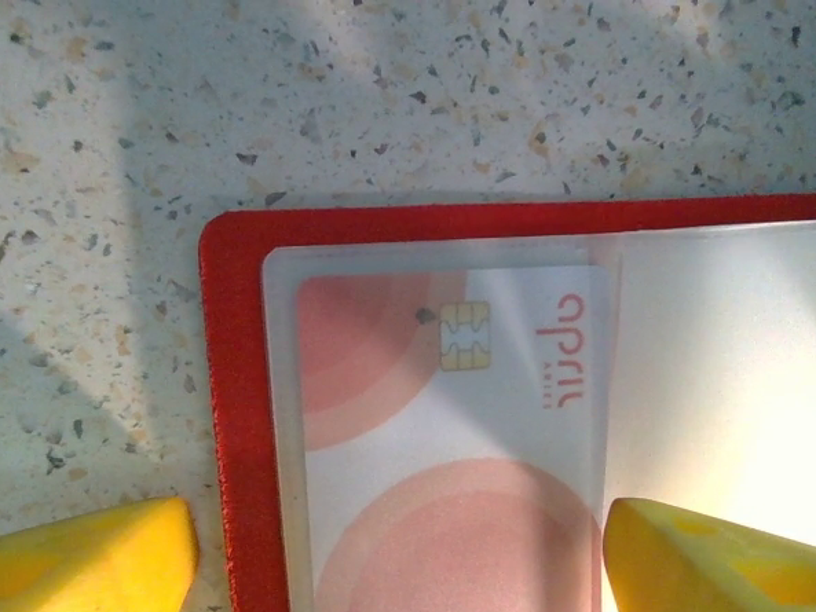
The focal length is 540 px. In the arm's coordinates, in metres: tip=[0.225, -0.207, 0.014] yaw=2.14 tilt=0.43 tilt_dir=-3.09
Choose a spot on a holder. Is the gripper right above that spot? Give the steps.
Holder: at (244, 455)
Spot straight below the gripper: (395, 526)
Gap right in the image ≈ -0.026 m
Gap up in the image ≈ 0.014 m
Image right, in the arm's axes = (cos(yaw), sin(yaw)) = (cos(2.14), sin(2.14)) = (-0.539, 0.842)
Image up, in the arm's axes = (-sin(yaw), cos(yaw)) = (-0.842, -0.539)
Move = gap right · image right + gap up · image up = -0.026 · (-0.539, 0.842) + 0.014 · (-0.842, -0.539) = (0.002, -0.029) m
Target = tip + move = (0.225, -0.207) + (0.002, -0.029) = (0.227, -0.236) m
Distance to move = √(0.002² + (-0.029)²) = 0.029 m
Lined up (within 0.02 m)? 0.029 ≥ 0.02, so no
